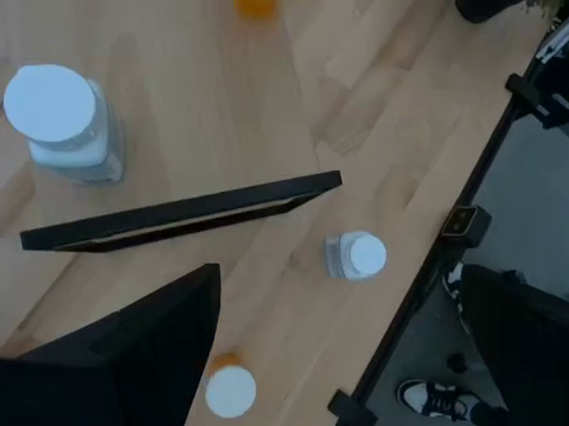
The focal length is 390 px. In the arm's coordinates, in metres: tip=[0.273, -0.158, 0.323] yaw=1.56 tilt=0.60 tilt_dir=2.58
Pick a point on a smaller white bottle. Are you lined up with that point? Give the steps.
Smaller white bottle: pixel (355, 249)
Going straight down, the gripper lands at: (219, 278)
Error right in the image ≈ 0.121 m
Error up in the image ≈ 0.029 m
Image right, in the arm's axes = (cos(yaw), sin(yaw)) = (cos(1.56), sin(1.56)) = (0.011, 1.000)
Image up, in the arm's axes = (-sin(yaw), cos(yaw)) = (-1.000, 0.011)
Move = error right × image right + error up × image up = 0.121 × (0.011, 1.000) + 0.029 × (-1.000, 0.011) = (-0.028, 0.121) m
New position = tip + move = (0.273, -0.158) + (-0.028, 0.121) = (0.245, -0.037) m
Distance to move = √((-0.028)² + 0.121²) = 0.124 m
Lined up (within 0.02 m)? 0.124 ≥ 0.02, so no
